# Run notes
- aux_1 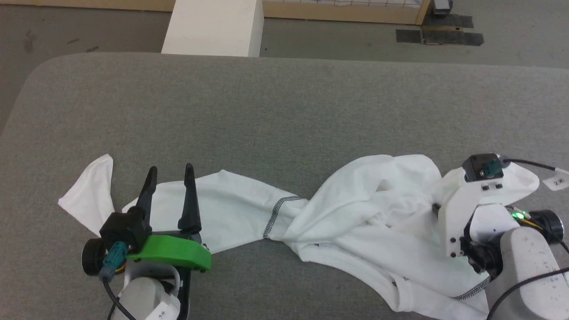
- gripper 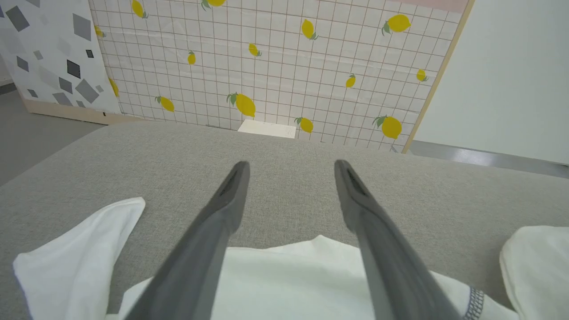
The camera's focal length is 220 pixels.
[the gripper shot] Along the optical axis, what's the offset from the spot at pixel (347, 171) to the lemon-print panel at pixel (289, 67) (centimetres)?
67.0 cm
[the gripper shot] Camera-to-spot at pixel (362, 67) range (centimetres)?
74.7 cm
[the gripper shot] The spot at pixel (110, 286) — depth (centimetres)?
15.8 cm
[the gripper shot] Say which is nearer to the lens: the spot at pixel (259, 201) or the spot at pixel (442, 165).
The spot at pixel (259, 201)
